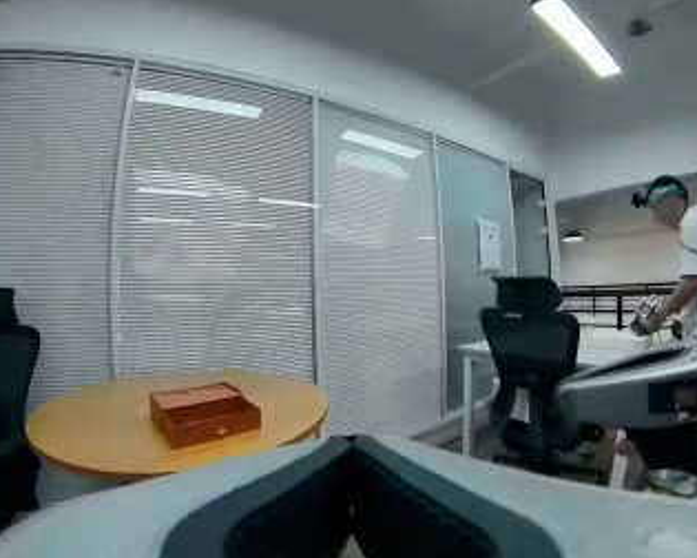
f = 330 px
the surface at (525, 390) depth value: 1.4 m
the surface at (268, 116) depth value: 1.9 m
the surface at (65, 302) depth value: 1.3 m
the surface at (403, 89) depth value: 2.5 m
the surface at (136, 23) depth value: 1.5 m
the surface at (397, 158) depth value: 2.4 m
